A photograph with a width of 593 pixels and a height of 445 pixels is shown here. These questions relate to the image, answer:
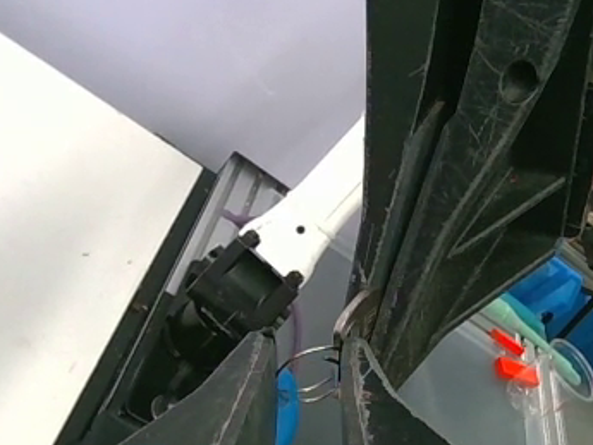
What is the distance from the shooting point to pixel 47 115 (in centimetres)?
71.7

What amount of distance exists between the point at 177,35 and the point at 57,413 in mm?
441

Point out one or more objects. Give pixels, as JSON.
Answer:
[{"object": "thin wire keyring", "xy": [320, 365]}, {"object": "blue tag", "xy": [284, 413]}]

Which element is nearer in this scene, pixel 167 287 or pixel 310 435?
pixel 310 435

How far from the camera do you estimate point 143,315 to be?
2.056 feet

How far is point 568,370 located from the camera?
0.984 m

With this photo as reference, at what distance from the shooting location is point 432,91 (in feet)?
0.547

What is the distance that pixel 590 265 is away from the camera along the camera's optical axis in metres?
1.378

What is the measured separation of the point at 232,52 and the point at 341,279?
0.964 ft

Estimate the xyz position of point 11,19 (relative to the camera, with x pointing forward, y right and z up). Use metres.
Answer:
(0.797, -0.323, 0.229)

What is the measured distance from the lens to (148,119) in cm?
84.3

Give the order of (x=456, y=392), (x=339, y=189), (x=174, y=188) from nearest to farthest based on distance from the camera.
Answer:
1. (x=339, y=189)
2. (x=174, y=188)
3. (x=456, y=392)

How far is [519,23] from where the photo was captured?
0.490 feet

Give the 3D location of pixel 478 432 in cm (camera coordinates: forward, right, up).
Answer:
(80.1, 22.3, -25.7)

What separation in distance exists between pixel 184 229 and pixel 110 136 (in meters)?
0.133

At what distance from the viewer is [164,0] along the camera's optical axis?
75.5 centimetres

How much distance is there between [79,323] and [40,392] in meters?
0.076

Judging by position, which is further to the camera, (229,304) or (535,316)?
(535,316)
